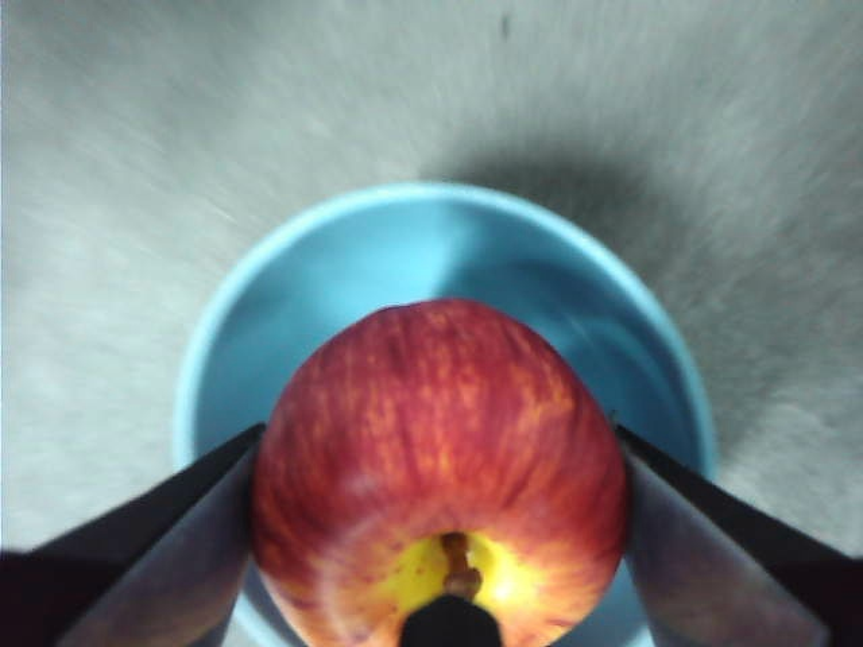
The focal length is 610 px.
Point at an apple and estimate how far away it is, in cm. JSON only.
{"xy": [436, 423], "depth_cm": 9.2}
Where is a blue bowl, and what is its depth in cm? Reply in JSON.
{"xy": [375, 248], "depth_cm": 16.3}
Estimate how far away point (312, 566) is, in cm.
9.4
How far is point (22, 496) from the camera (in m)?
0.235
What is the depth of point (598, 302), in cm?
14.2
